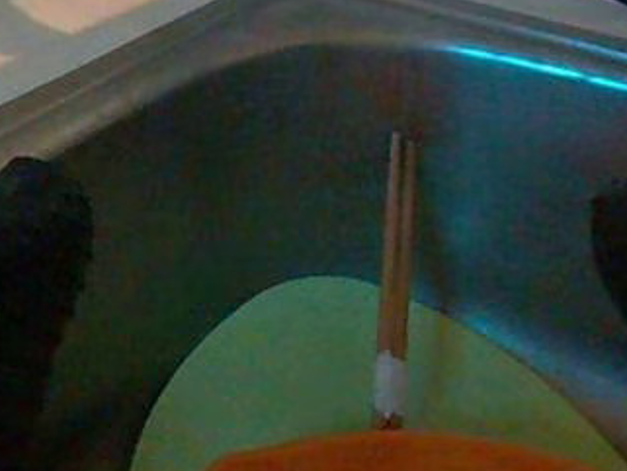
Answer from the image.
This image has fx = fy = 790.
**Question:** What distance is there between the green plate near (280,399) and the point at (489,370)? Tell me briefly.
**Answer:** Approximately 0.105 meters.

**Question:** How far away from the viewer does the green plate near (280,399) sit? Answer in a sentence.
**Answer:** It's about 0.383 meters away.

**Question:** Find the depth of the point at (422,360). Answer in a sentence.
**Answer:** The depth is 0.396 meters.

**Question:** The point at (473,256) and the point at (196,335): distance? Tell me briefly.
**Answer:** Looks like 0.146 meters.

